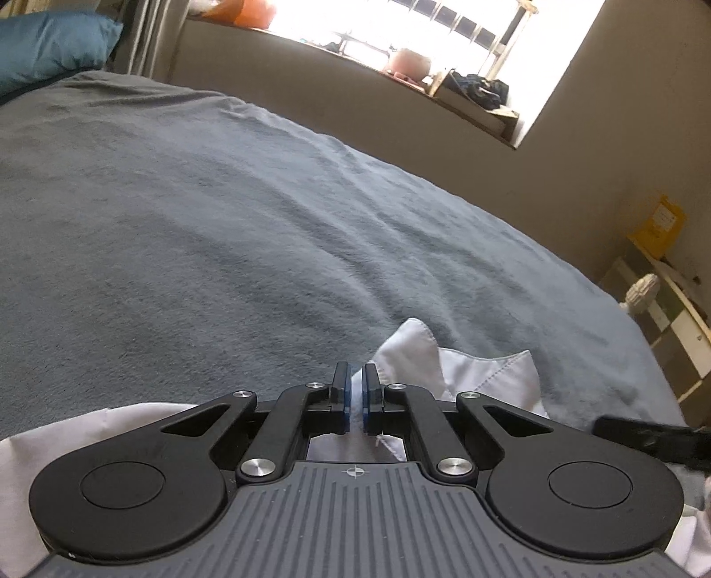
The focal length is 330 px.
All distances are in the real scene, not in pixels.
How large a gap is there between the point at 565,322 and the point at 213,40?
1345 millimetres

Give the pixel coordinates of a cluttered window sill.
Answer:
(400, 71)

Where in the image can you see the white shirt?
(484, 374)

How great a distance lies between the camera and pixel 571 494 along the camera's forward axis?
0.048 m

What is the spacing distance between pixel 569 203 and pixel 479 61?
0.956m

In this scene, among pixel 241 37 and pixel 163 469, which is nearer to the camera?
pixel 163 469

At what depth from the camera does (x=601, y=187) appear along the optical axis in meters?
1.088

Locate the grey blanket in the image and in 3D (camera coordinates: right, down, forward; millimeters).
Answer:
[221, 222], at (-104, -54, 234)

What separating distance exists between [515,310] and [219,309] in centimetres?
30.4

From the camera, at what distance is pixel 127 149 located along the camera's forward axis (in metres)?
0.251

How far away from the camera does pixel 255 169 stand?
0.322 m

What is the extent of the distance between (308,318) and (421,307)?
0.331 feet

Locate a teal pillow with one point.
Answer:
(49, 45)

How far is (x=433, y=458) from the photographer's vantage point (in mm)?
67

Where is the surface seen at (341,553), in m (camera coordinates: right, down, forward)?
(-0.003, 0.042, 0.043)

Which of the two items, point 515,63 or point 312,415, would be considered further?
point 515,63

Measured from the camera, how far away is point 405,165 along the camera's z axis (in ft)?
3.780

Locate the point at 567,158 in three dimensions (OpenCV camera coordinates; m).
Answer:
(0.822, -0.541, 1.056)

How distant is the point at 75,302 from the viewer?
133 mm

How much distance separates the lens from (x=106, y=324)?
0.136 meters

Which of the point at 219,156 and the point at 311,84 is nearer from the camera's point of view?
the point at 219,156
